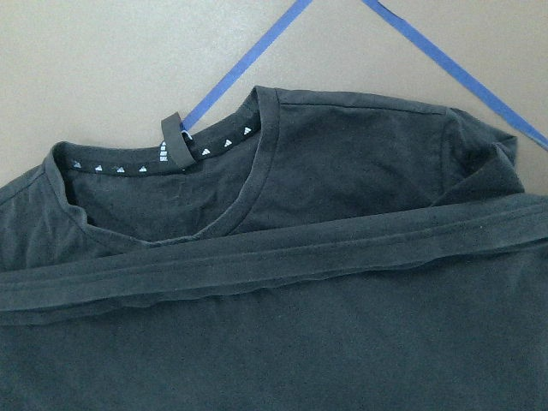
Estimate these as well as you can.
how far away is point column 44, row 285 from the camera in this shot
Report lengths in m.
0.327

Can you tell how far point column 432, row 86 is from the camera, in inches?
12.2

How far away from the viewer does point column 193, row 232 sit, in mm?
324

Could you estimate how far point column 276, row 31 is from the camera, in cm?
33.2

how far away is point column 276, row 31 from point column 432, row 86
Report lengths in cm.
13.5

